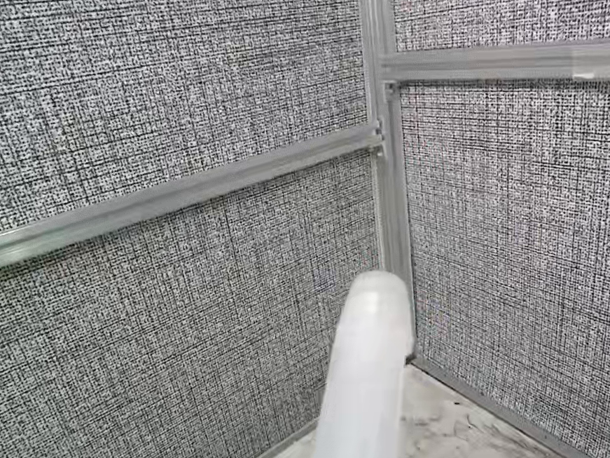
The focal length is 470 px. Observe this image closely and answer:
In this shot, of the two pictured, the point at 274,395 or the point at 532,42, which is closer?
the point at 532,42

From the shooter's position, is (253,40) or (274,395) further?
(274,395)

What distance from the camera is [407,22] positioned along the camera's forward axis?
67.7cm

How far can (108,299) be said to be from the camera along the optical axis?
58.6 cm

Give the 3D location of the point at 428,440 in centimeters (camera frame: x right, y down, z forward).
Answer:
(18.4, 29.0, 65.4)

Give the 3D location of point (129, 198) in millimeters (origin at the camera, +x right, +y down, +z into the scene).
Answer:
(-197, -29, 563)

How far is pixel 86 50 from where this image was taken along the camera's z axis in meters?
0.53

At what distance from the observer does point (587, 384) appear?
0.57 m

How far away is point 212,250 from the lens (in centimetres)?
64.6

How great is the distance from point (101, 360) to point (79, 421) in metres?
0.08

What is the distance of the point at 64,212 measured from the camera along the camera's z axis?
1.760 ft

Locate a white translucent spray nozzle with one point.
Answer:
(363, 390)

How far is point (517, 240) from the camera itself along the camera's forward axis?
0.61 m

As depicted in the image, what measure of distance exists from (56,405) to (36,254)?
0.18 meters

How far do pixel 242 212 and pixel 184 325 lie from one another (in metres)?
0.16

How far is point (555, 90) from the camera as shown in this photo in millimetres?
524

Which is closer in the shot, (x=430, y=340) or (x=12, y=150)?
(x=12, y=150)

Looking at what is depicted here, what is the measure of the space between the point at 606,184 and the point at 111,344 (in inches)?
23.96
